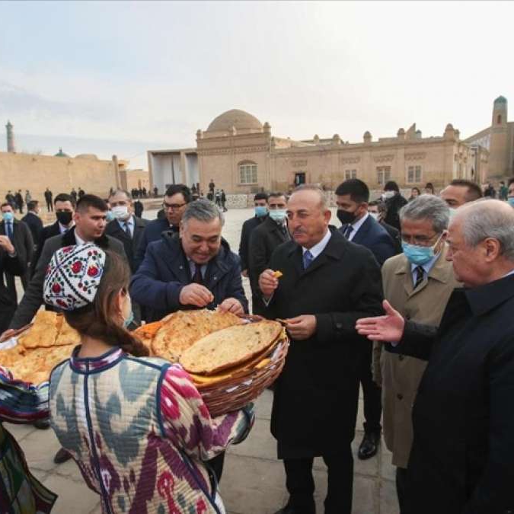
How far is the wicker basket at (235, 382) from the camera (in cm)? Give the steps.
Endpoints: (194, 384), (289, 343)
Physical size ~ 37.4 cm
Apparent size = sqrt((289 - 194)**2 + (384 - 343)**2) = 103 px
Focal length ~ 420 px
Distance from the camera = focal length * physical size / apparent size = 420 * 37.4 / 103 = 152.5 cm
